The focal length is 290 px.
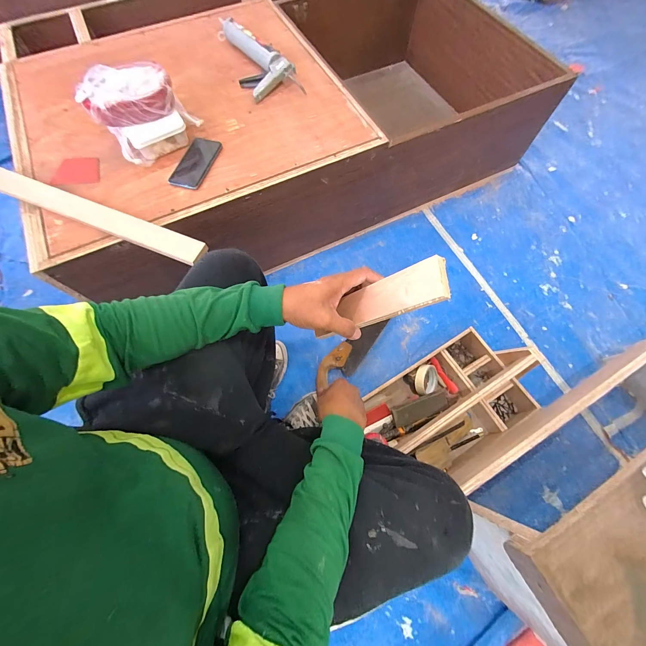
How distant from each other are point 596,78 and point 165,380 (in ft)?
6.674

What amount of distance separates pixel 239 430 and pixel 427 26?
1.652 meters

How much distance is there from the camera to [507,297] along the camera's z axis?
935 millimetres

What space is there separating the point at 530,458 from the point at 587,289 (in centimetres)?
58.5

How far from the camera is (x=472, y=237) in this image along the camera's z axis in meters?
1.024

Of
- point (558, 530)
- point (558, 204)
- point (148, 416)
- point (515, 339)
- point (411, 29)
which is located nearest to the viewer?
point (558, 530)

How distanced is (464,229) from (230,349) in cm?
95.7

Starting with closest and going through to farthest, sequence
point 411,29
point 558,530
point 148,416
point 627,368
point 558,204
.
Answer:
point 558,530
point 148,416
point 627,368
point 558,204
point 411,29

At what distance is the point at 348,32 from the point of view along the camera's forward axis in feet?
3.767

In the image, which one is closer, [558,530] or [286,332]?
[558,530]

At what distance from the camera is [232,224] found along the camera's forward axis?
700 mm

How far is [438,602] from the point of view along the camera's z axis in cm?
65.0

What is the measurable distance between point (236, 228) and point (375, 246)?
0.500 metres

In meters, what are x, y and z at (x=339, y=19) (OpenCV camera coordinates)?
(0.065, -1.153, 1.094)

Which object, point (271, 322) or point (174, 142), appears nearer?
point (271, 322)

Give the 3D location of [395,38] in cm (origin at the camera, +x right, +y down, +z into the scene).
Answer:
(30.2, -119.6, 120.7)

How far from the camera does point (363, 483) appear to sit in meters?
0.416

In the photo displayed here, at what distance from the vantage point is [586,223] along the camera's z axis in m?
1.022

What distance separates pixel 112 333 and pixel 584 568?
0.642 metres

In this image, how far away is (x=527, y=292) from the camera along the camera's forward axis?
93.5 cm

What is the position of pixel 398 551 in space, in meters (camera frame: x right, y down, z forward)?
(0.098, 0.293, 0.370)

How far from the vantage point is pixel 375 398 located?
2.609 ft

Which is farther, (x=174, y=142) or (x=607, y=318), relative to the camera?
(x=607, y=318)
